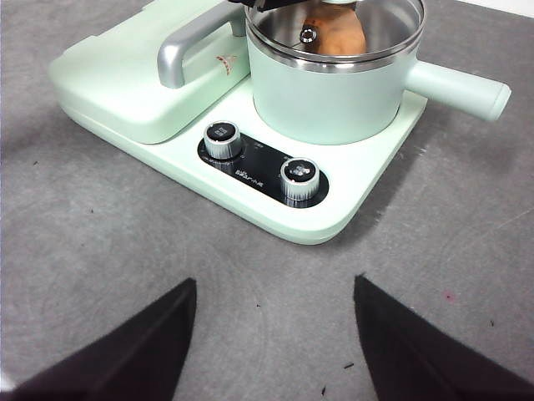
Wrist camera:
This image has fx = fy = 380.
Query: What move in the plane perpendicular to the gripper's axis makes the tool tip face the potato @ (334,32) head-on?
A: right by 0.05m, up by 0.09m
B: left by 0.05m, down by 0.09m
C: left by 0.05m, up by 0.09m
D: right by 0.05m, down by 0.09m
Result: A: right by 0.05m, up by 0.09m
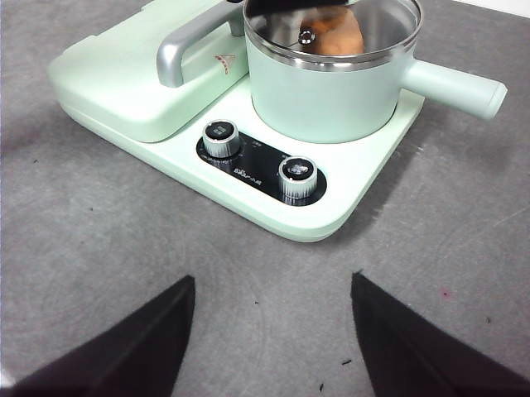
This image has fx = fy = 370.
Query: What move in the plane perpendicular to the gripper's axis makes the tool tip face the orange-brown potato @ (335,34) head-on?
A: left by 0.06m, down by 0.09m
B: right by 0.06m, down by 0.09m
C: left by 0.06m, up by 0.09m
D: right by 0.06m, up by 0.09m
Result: D: right by 0.06m, up by 0.09m
